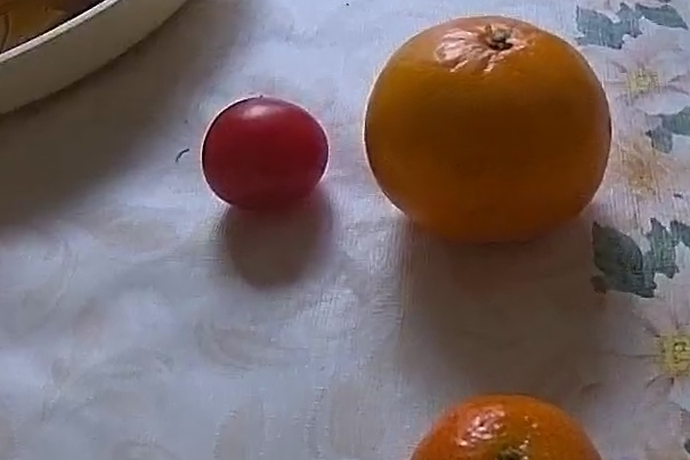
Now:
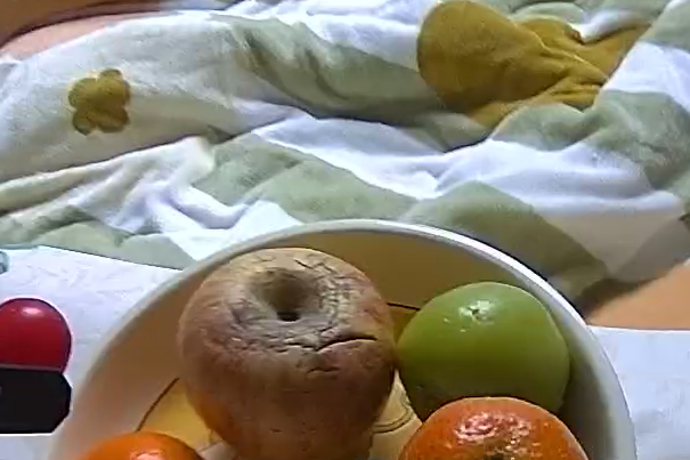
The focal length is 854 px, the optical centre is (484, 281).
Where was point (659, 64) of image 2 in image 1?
out of view
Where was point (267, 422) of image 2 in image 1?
out of view
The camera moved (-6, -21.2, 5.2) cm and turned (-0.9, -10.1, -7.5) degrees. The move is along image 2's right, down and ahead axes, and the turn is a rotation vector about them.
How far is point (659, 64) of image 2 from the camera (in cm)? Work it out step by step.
Same point in image 1: out of view, so can't triangulate
Estimated depth ≈ 59.3 cm
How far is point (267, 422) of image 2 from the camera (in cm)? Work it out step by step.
Same point in image 1: out of view, so can't triangulate
Estimated depth ≈ 23.8 cm
